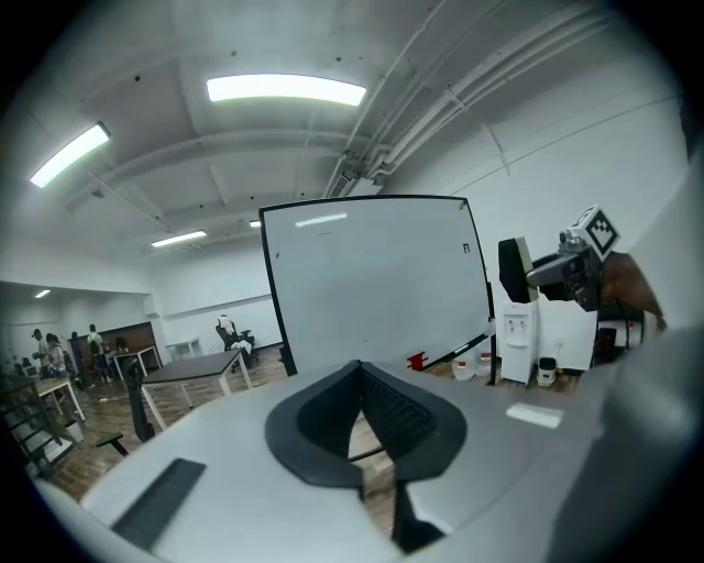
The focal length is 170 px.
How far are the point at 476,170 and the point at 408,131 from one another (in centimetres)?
91.7

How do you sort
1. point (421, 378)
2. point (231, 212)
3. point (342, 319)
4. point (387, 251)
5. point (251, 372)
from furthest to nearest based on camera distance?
point (231, 212) > point (251, 372) > point (387, 251) > point (342, 319) > point (421, 378)

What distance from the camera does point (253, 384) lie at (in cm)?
229.9

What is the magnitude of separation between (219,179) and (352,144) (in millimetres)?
2403

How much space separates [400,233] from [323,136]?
7.804ft

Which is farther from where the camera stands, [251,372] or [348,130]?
[251,372]

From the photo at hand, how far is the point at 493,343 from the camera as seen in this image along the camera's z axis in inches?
36.95

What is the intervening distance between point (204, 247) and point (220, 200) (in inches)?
70.54

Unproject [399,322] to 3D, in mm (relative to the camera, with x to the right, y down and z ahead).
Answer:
(213, 207, 759)

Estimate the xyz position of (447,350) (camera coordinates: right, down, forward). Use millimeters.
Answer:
(520, 401, 828)

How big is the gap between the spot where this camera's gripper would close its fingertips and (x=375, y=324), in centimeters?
64.2

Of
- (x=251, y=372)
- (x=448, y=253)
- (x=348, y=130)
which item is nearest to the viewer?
(x=448, y=253)

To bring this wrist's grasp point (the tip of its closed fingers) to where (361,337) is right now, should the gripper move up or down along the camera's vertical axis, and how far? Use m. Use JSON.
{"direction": "down", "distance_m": 0.201}

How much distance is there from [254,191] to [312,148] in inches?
67.67

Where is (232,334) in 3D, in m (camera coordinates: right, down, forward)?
(-2.755, 1.261, 3.174)

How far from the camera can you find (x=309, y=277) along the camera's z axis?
2.190ft

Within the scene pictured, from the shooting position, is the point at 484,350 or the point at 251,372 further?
the point at 251,372

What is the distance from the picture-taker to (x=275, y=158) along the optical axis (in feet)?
7.483

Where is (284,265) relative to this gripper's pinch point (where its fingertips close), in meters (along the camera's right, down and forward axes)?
(-0.293, -0.109, 0.534)

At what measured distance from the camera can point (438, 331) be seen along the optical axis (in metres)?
0.816

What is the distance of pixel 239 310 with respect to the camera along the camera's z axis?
380.1cm

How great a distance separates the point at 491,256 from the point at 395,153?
69.55 inches

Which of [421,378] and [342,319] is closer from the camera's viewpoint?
[421,378]

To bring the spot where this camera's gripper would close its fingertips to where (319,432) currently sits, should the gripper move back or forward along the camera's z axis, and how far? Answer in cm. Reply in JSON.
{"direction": "back", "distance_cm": 4.3}

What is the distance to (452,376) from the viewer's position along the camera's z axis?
5.343 feet

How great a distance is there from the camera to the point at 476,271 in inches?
36.24

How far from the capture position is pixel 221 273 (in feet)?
12.373
